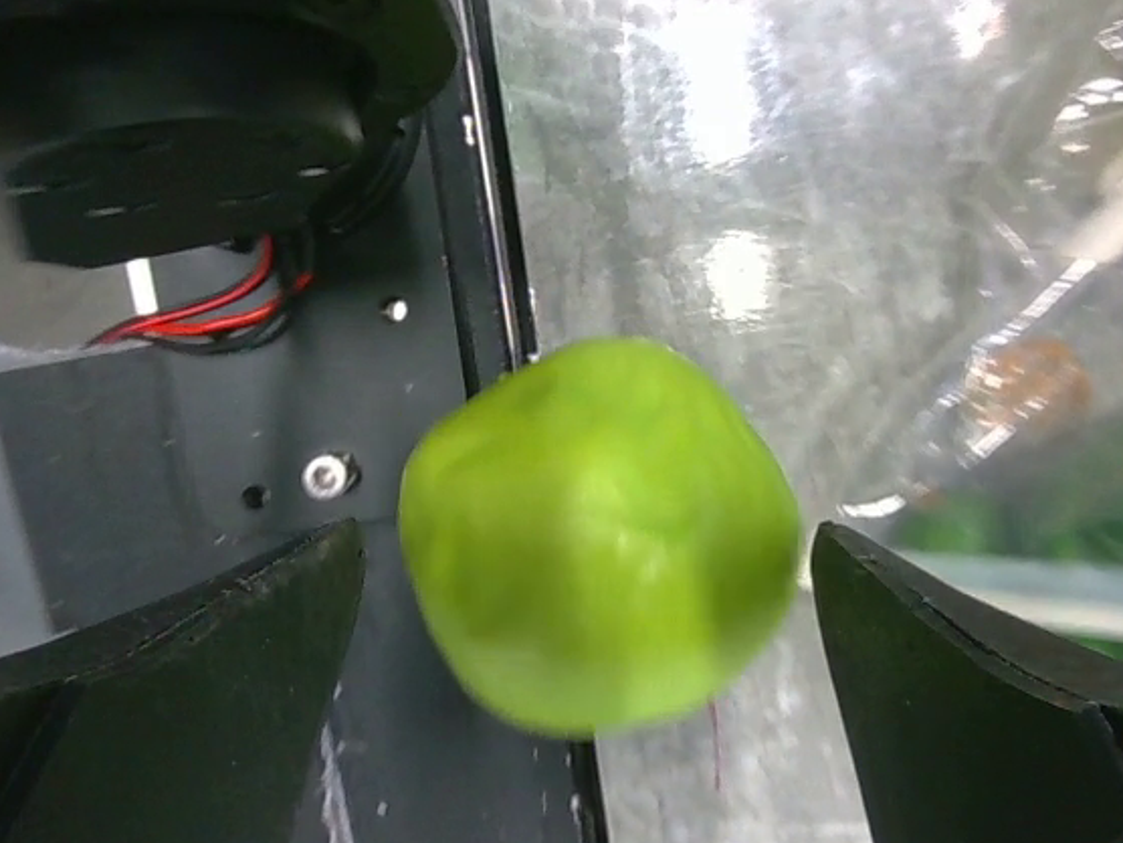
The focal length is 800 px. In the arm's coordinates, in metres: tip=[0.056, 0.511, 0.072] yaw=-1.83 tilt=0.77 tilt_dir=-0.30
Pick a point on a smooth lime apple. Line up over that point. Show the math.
Smooth lime apple: at (602, 528)
Where the gripper would land: (583, 543)
Offset right in the picture ≈ 0.003 m
Offset up in the picture ≈ 0.008 m
Picture right, in the arm's axes = (cos(yaw), sin(yaw)) = (cos(-1.83), sin(-1.83)) = (-0.256, -0.967)
Picture up, in the arm's axes = (-sin(yaw), cos(yaw)) = (0.967, -0.256)
Move = offset right × picture right + offset up × picture up = 0.003 × (-0.256, -0.967) + 0.008 × (0.967, -0.256) = (0.007, -0.005) m
New position = tip + move = (0.056, 0.511) + (0.007, -0.005) = (0.063, 0.506) m
Distance to move = √(0.007² + (-0.005)²) = 0.009 m
Lined up to begin with (within 0.02 m)? 0.009 < 0.02, so yes
